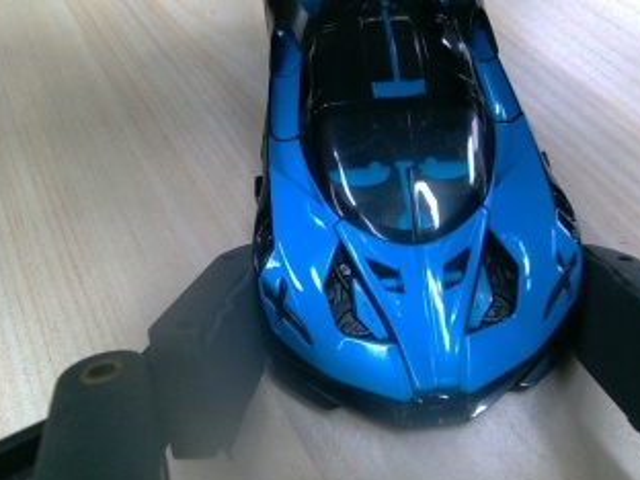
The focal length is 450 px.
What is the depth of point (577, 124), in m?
0.138
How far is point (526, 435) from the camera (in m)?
0.093
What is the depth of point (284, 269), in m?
0.079
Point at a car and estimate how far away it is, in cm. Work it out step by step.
Location: (415, 241)
Endpoints: (257, 213), (573, 213)
Apparent span = 573 - 257 = 316 px
True span ≈ 5.9 cm
Depth = focal length × true span / apparent span = 450 × 5.9 / 316 = 8.4 cm
